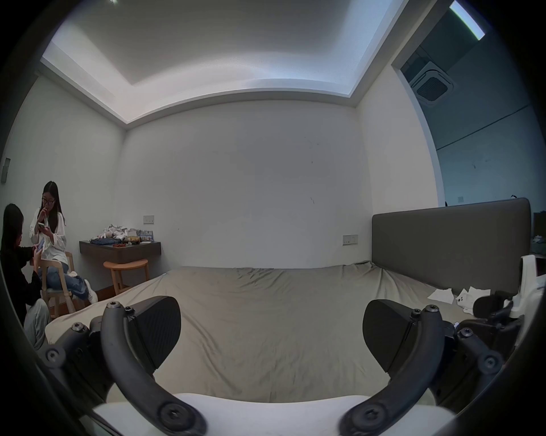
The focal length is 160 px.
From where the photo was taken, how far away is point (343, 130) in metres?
1.561

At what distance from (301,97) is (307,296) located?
1.990 metres

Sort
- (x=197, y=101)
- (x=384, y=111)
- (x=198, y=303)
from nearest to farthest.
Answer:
1. (x=198, y=303)
2. (x=384, y=111)
3. (x=197, y=101)

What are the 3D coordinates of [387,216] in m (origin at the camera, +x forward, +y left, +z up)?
(1.216, -1.019, 0.024)

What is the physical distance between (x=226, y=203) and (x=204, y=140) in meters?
0.778

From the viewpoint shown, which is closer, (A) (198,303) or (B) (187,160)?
(A) (198,303)

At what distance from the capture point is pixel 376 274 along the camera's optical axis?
1108 millimetres

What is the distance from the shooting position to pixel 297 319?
64.0cm

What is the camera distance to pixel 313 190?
1531 mm

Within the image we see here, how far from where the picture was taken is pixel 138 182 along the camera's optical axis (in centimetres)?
151.5

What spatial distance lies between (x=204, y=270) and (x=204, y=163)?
1082 millimetres

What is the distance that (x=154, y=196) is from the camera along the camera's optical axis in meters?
1.512

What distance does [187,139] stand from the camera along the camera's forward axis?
154.1cm

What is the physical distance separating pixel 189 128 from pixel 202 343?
2.015 meters

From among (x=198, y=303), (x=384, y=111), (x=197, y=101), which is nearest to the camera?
(x=198, y=303)

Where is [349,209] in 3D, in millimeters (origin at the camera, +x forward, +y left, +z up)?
(1524, -769, 91)

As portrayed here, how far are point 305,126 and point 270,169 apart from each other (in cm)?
64.6

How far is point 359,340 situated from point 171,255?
1.766 meters

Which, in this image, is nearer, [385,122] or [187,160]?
[385,122]

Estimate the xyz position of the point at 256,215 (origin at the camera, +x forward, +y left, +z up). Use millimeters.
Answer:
(1518, 154, 33)

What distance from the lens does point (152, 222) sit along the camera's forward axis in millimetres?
1503

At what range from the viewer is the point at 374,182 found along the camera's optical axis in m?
1.461

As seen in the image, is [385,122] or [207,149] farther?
[207,149]
